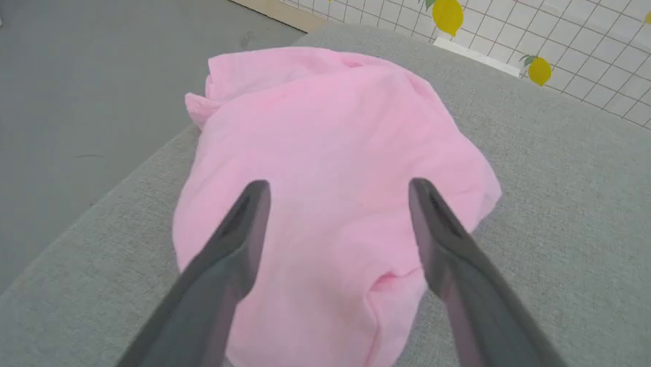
Estimate the distance between the camera and point (x=280, y=172). Give it in mm. Reply in plain English. From the lens, point (x=280, y=172) is about 206mm away.
is point (x=377, y=48) closer than 260mm to the camera No.
What's farther from the viewpoint: point (x=56, y=126) or point (x=329, y=64)? Reply in plain English. In this photo, of point (x=56, y=126) and point (x=329, y=64), the more distant one is point (x=56, y=126).
what depth is point (x=538, y=262) at
Give it in mm. Reply in plain English. The depth of point (x=538, y=262) is 241mm.
How far from the camera would you say point (x=585, y=185) is? Give it in mm. Reply in plain English. From the viewpoint of this photo, point (x=585, y=185) is 295mm away.
Given 600mm, is point (x=272, y=22) nearer the camera than that? No.
